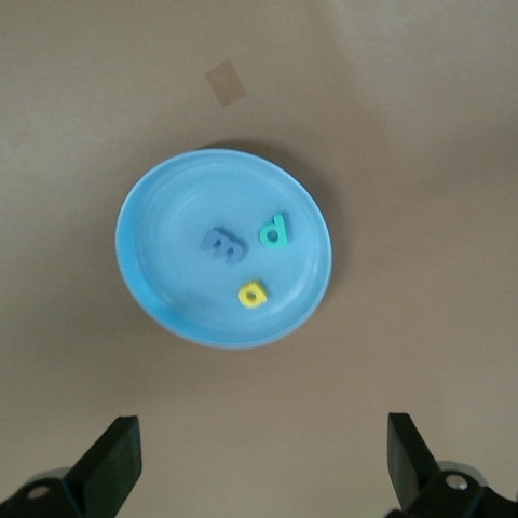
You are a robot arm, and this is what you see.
To grasp the blue plate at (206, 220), the jaws have to slide left.
The distance from the camera to the blue plate comes out to 389 millimeters.
To line the gripper up with the blue plate in its own frame, it must move 82 millimeters up.
